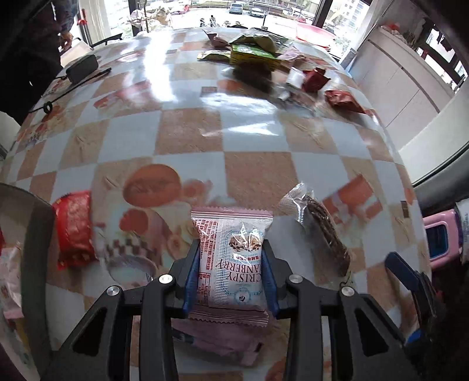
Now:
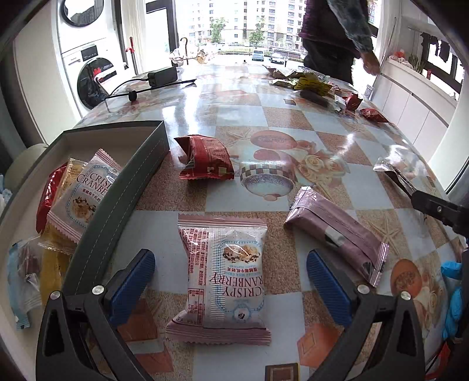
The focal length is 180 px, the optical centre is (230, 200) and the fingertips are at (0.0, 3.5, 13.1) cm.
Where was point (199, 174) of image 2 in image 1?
[69, 262]
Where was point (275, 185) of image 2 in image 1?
[135, 272]
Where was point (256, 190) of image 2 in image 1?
[118, 277]
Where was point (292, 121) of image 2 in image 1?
[193, 136]
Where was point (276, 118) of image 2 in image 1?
[171, 134]
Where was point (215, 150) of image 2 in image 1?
[75, 232]
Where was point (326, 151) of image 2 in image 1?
[225, 199]
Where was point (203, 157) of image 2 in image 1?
[65, 245]
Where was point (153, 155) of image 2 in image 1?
[35, 237]
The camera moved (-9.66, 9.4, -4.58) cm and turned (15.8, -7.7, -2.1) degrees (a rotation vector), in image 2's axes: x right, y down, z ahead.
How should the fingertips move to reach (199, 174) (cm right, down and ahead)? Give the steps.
Match in image 1: (69, 262)
Lens distortion: too large to triangulate
Depth ≈ 14.0 cm
Right of the camera = (x - centre x) * depth / focal length = (199 - 230) * 14.0 / 180 = -2.4 cm
Down from the camera = (y - centre y) * depth / focal length = (174 - 200) * 14.0 / 180 = -2.0 cm
From the fingertips = (right, down, depth) - fingertips = (-2.4, -2.0, 14.0) - (0.0, 3.5, 13.1) = (-2.4, -5.5, 0.9) cm
Between the fingers? no
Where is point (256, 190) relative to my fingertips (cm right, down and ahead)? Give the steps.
Match in image 1: (118, 277)
Lens distortion: too large to triangulate
Depth ≈ 14.7 cm
Right of the camera = (x - centre x) * depth / focal length = (256 - 230) * 14.7 / 180 = 2.1 cm
Down from the camera = (y - centre y) * depth / focal length = (190 - 200) * 14.7 / 180 = -0.8 cm
From the fingertips = (right, down, depth) - fingertips = (2.1, -0.8, 14.7) - (0.0, 3.5, 13.1) = (2.1, -4.3, 1.6) cm
Between the fingers? no
